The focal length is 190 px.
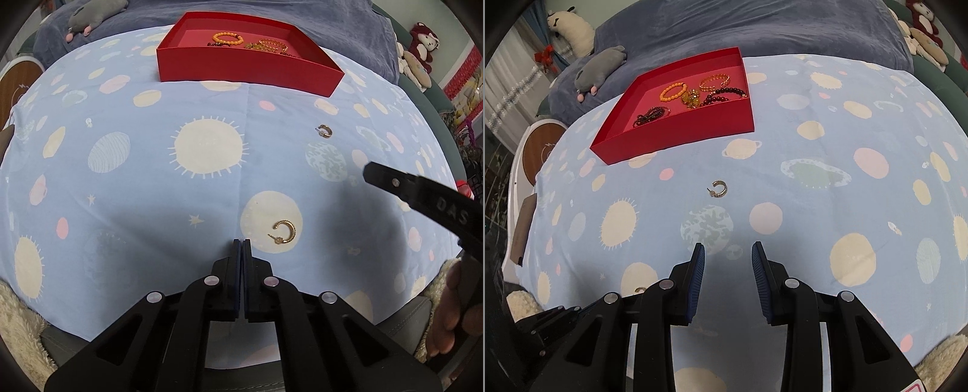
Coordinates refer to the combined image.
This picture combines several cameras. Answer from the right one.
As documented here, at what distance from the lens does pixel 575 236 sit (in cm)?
21.0

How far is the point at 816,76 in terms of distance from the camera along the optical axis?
258 millimetres

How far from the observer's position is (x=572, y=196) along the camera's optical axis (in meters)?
0.257

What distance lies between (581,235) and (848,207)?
0.332m

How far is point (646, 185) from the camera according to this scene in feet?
0.709

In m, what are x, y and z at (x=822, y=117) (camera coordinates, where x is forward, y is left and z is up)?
(0.206, -0.126, 0.114)

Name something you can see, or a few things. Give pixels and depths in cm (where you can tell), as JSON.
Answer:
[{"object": "dark bead strand", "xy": [650, 116]}, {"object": "gold chain", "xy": [715, 82]}, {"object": "cloth", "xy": [816, 126], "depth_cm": 20.0}, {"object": "dark blue blanket", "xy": [757, 27]}, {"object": "orange bracelet", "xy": [673, 92]}, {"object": "smaller earring", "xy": [719, 188], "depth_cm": 18.9}]

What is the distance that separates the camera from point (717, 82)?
30.4 centimetres

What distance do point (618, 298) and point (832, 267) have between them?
149mm

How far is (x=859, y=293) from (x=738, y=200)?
14.1 cm

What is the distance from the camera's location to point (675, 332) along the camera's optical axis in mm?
132

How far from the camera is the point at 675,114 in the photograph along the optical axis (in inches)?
7.44

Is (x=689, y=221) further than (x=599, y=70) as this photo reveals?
No

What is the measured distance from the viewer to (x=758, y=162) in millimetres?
193

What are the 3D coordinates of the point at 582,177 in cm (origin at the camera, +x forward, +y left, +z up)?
(27.4, 27.4, 4.8)

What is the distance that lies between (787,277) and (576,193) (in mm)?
353

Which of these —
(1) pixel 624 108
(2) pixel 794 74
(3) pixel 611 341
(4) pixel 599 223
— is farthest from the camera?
(1) pixel 624 108

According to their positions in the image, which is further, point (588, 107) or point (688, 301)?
point (588, 107)
